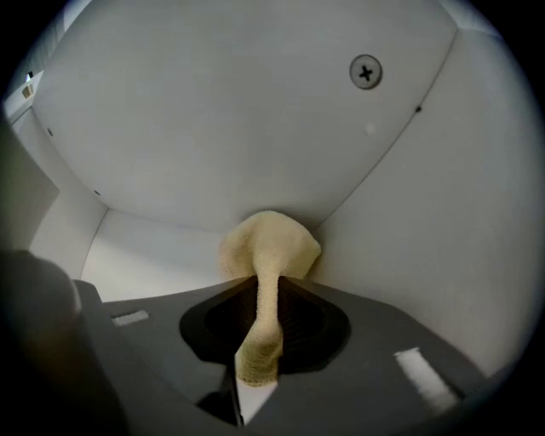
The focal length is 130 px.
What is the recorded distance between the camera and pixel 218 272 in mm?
150

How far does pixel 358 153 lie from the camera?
6.0 cm

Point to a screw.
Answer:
(365, 73)

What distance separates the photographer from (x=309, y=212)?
0.375 feet

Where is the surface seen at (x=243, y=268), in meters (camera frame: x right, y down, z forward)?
(-0.024, 0.049, 0.112)

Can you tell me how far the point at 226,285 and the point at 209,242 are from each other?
102 mm

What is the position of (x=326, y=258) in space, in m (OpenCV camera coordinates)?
(0.052, 0.040, 0.111)

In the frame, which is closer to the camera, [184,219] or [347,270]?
[347,270]

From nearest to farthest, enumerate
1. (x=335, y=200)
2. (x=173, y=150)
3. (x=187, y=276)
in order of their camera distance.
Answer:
(x=173, y=150) → (x=335, y=200) → (x=187, y=276)

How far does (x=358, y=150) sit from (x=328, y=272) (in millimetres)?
99

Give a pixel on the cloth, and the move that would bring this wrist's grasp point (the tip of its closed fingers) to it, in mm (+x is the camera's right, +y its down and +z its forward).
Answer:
[271,248], offset (7, -26, -2)

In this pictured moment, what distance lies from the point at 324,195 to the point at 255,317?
0.389 feet

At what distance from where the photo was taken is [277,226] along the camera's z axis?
0.380 ft

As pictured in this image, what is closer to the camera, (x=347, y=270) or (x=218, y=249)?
(x=347, y=270)

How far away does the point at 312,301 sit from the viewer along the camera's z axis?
0.202 feet

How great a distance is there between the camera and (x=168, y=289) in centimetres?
12.7

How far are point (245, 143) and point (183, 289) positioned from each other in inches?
7.00

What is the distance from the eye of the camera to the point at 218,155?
71 mm

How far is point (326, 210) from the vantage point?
0.360ft
